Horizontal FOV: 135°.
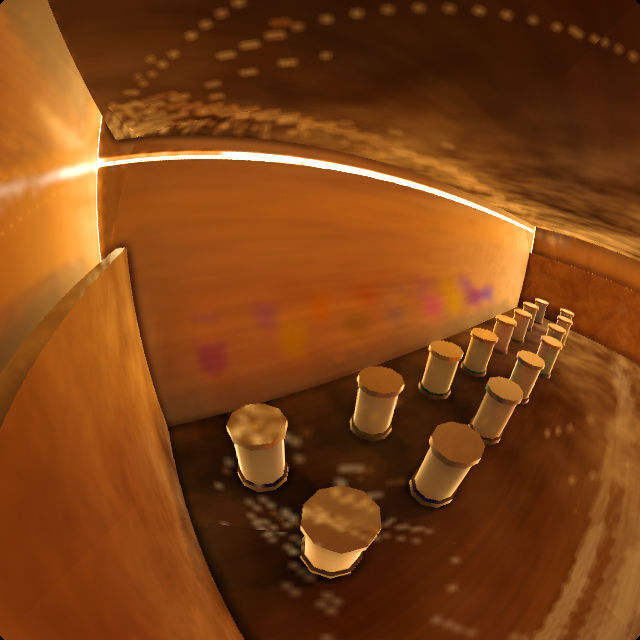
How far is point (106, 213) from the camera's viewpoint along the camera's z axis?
99 mm

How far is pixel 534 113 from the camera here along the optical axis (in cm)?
4.5

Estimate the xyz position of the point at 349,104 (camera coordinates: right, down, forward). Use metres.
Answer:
(0.011, -0.078, 0.076)

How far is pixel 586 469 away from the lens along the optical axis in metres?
0.112

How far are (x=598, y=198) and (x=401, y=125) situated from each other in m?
0.133

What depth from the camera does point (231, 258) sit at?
147mm

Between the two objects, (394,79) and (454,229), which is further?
(454,229)

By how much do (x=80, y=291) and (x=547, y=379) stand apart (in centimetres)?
37.6

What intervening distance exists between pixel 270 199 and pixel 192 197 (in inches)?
1.79

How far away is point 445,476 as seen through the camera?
0.109 m

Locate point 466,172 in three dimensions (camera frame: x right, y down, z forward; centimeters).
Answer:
(10.4, -10.5, 15.3)

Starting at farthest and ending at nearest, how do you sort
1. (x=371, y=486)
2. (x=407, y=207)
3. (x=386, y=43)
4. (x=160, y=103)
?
(x=407, y=207) > (x=371, y=486) > (x=160, y=103) > (x=386, y=43)

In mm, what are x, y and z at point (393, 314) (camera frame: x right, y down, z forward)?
(68, -5, 243)

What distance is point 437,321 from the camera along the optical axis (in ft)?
0.966

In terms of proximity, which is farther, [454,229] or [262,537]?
[454,229]

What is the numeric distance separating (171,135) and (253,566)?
0.212 metres

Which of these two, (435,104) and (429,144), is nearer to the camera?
(435,104)

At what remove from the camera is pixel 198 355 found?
0.156m

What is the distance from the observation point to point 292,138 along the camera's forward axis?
12.8cm

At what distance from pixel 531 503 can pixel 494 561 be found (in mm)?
51

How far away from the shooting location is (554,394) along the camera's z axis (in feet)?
0.670

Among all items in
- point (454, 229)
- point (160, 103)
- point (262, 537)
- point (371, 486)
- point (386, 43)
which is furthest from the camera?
point (454, 229)

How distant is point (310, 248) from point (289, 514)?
158 millimetres
